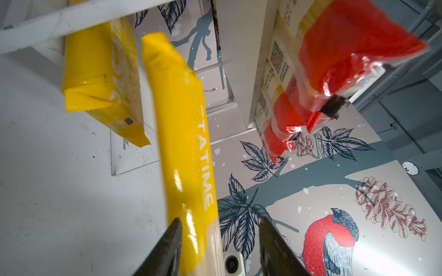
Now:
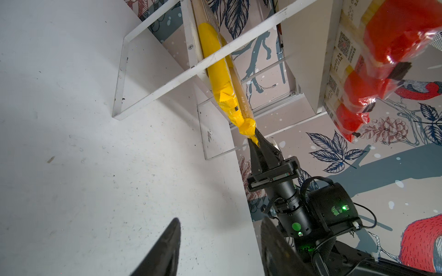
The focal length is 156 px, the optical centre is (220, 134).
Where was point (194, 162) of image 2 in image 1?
[86, 184]
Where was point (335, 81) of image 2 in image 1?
[266, 100]
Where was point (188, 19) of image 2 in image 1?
out of view
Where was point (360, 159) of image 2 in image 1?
[281, 168]
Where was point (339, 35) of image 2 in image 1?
[273, 46]
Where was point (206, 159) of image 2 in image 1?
[113, 175]
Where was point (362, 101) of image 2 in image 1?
[289, 129]
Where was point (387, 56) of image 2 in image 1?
[324, 84]
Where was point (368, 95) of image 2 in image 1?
[296, 125]
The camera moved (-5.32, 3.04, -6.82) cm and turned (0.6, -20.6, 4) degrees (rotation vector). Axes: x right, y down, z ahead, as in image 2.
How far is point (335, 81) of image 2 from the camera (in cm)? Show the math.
In image 1: (266, 100)
Lens distortion: small
Corrected for the turn = (266, 100) rotated by (-0.6, 20.6, -4) degrees = (334, 89)
Parallax in y = 89 − 81 = 8 px, too small to triangulate
Depth by eye ≈ 25.4 cm
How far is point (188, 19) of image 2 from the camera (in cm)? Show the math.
In image 1: out of view, so can't triangulate
Depth by eye ≈ 24.4 cm
